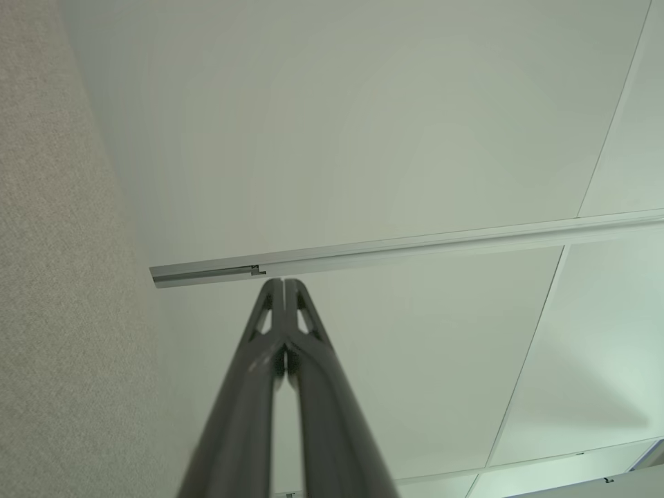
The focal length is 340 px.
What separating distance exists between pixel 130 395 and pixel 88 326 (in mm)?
92

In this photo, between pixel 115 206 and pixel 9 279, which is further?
pixel 115 206

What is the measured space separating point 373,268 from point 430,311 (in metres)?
0.220

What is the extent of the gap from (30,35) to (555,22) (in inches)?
31.03

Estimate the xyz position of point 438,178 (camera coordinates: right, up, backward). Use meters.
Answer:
(0.224, 0.148, -0.750)

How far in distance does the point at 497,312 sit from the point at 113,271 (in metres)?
0.948

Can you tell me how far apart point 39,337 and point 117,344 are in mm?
102

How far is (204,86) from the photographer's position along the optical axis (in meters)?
0.568

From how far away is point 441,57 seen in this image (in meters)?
0.635

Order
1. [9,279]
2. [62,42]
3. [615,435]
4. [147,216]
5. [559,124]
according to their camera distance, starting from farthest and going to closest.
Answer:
[615,435]
[559,124]
[147,216]
[62,42]
[9,279]

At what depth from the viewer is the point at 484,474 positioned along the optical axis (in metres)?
1.397

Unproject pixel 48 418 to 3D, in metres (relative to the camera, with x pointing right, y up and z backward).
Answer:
(-0.178, -0.107, -0.184)

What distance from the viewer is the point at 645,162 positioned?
32.77 inches

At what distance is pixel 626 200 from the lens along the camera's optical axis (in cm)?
87.8

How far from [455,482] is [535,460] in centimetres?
33.9

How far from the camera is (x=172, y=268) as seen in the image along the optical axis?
2.372 ft

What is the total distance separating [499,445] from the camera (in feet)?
4.280

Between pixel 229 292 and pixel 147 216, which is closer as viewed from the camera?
pixel 147 216

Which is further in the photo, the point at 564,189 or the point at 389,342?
the point at 389,342

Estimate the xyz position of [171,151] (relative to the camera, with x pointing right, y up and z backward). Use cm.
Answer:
(-29.8, 18.2, -60.4)

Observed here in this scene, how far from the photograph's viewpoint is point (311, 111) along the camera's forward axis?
24.83 inches

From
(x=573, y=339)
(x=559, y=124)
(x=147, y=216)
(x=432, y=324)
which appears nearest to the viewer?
(x=147, y=216)

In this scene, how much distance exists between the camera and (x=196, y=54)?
1.785ft
